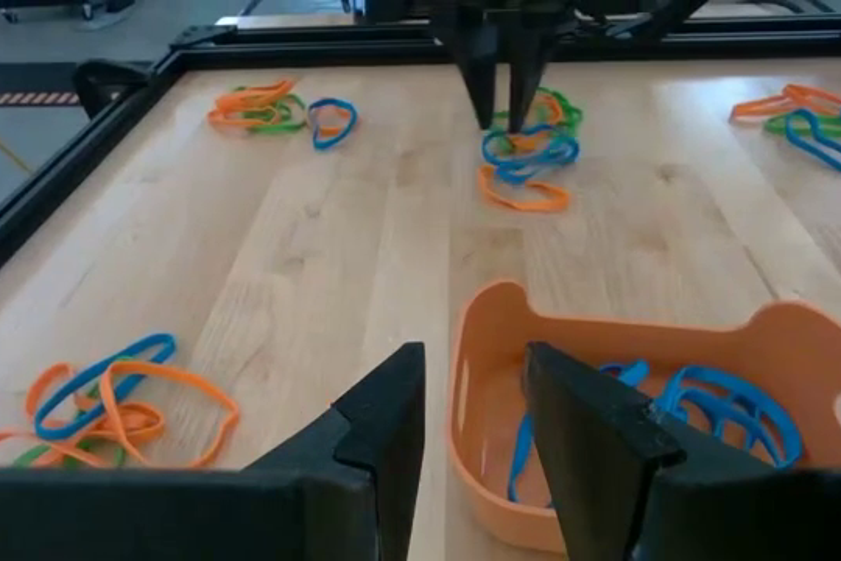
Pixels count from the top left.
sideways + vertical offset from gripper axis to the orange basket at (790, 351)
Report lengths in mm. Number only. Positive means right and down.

143, 44

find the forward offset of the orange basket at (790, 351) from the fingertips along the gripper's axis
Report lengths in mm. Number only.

95

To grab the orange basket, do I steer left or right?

right

